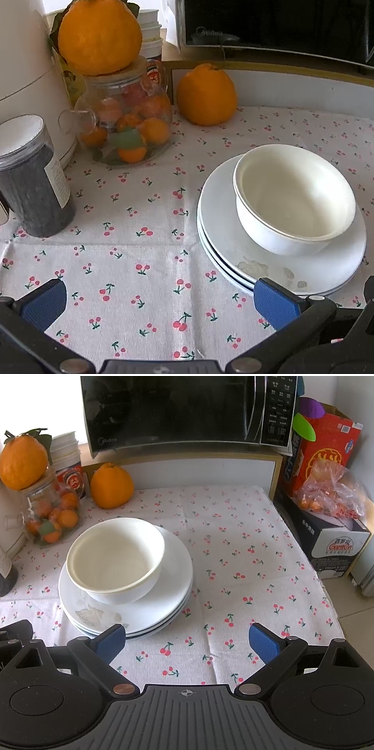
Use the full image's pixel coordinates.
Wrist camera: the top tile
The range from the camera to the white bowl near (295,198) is 28.0 centimetres.
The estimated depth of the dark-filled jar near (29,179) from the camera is 24.7 centimetres.
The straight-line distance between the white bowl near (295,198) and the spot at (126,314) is 19.6 centimetres.
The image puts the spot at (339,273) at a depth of 23.0 centimetres.
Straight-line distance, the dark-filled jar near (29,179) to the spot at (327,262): 29.3 centimetres.
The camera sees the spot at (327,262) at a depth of 24.7 centimetres.
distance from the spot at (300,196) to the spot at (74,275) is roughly 24.0 centimetres
